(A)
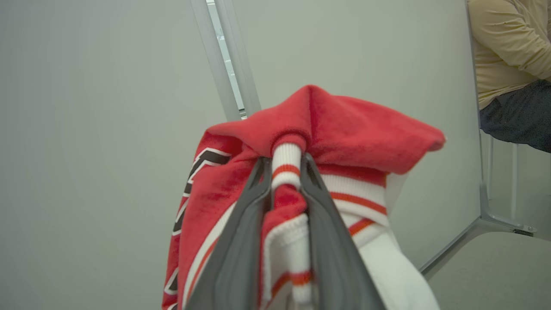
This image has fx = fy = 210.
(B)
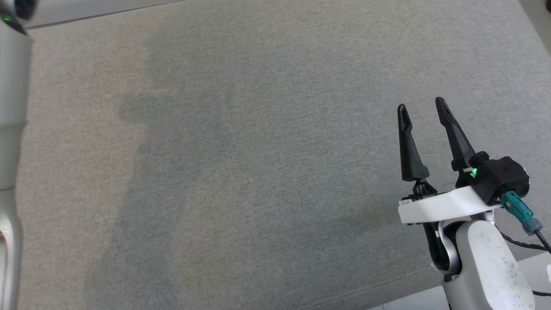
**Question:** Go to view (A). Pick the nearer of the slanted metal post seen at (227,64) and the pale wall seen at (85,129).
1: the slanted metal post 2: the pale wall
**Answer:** 2

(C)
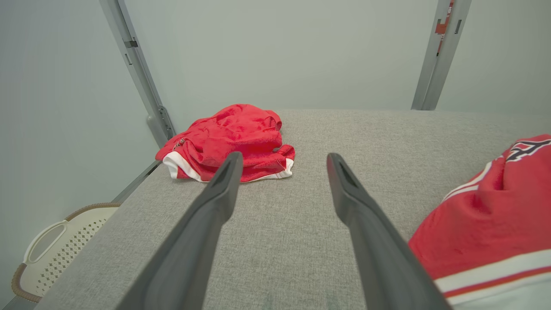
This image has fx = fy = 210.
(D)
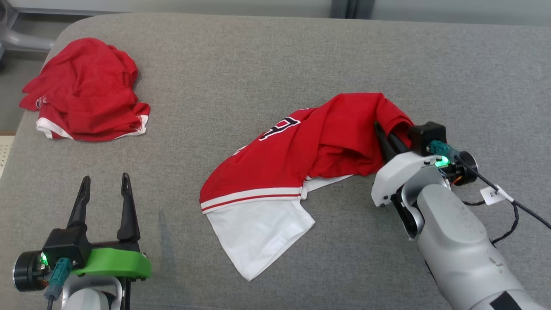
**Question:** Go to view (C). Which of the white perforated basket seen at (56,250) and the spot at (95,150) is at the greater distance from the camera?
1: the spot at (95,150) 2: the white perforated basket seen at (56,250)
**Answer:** 1

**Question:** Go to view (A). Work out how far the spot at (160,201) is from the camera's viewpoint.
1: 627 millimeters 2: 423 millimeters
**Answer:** 2

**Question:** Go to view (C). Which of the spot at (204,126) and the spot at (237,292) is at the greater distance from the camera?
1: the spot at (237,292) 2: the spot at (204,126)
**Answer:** 2

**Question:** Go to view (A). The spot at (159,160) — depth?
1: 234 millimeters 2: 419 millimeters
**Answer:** 2

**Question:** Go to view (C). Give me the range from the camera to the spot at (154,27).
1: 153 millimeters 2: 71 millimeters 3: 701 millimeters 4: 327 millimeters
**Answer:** 3

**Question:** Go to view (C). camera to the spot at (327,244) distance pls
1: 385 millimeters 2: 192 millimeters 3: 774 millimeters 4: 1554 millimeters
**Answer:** 2

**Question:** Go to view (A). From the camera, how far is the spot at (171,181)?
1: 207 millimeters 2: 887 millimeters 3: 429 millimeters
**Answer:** 3

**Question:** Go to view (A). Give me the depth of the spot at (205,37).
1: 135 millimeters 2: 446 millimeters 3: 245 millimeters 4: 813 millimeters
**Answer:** 2

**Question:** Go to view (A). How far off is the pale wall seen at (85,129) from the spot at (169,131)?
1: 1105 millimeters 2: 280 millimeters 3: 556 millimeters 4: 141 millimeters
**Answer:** 4

